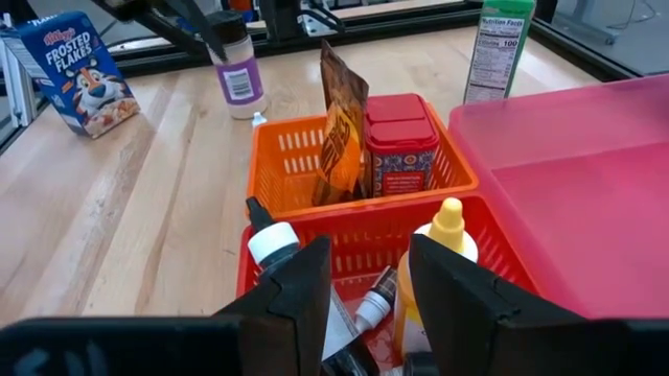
Point (178, 79) to the red tin at (400, 141), how far? Tell me briefly. 0.432 m or so.
Tell me how far it is between point (293, 263) and the yellow-capped bottle at (448, 222). Answer in a sentence. It's about 0.063 m.
Measure how far point (77, 283) and point (156, 133) are from each other. Tell me briefly. ~0.204 m
For the red tin at (400, 141) and the yellow-capped bottle at (448, 222), which is farther from the camera? Tell me briefly. Farther: the red tin
distance from camera to point (178, 79)? Answer in a sentence. Point (178, 79) sits about 0.511 m away.
the depth at point (637, 275)? Tell me briefly. 0.222 m.
Please tell me the depth of point (156, 133) as seen from the camera. Tell me briefly. Roughly 0.404 m.
